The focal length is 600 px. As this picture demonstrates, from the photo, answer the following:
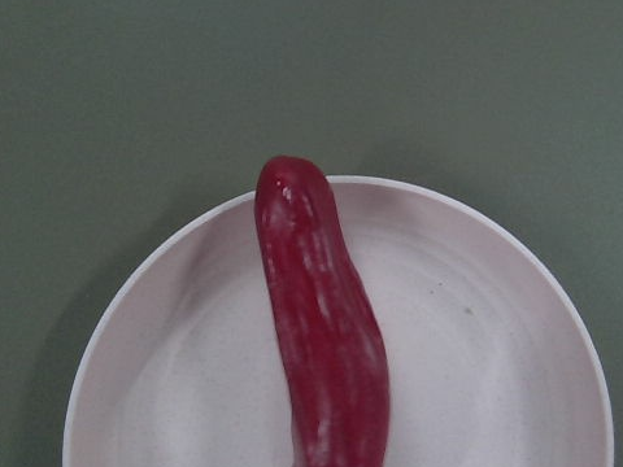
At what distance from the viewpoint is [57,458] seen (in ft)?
0.77

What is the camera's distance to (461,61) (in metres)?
0.25

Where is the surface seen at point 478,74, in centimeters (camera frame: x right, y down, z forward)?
(7.0, -6.7, 25.4)

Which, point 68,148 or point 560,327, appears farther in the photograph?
point 68,148

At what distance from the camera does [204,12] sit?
0.25 metres

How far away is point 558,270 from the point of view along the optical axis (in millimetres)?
249

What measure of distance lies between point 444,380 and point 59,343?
0.505 feet

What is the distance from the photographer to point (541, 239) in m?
0.25

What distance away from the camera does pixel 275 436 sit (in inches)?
9.13

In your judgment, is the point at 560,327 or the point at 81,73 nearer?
the point at 560,327

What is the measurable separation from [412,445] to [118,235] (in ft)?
0.47

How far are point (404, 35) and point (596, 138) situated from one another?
92 millimetres

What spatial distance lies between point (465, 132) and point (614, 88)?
0.223ft

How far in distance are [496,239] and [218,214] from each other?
0.340ft

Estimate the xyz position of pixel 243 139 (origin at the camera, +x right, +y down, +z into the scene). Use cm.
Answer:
(-2.8, -3.9, 24.9)

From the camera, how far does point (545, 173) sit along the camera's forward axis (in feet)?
0.83

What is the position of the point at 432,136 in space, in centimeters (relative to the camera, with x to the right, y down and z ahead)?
(5.1, -4.0, 25.1)

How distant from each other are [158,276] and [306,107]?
0.09 m

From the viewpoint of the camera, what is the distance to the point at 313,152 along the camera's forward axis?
9.81 inches

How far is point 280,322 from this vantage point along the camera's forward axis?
19.6cm

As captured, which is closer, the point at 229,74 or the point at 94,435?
the point at 94,435
